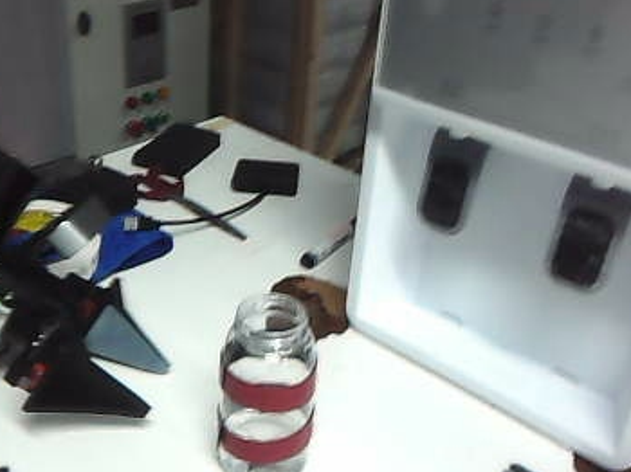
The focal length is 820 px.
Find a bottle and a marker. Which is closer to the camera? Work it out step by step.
Bottle: at (271, 346), depth ≈ 50.9 cm
Marker: at (318, 254), depth ≈ 80.7 cm
Depths: 50.9 < 80.7
Closer: bottle
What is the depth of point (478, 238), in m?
0.63
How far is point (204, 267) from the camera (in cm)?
80.2
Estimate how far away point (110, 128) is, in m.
2.16
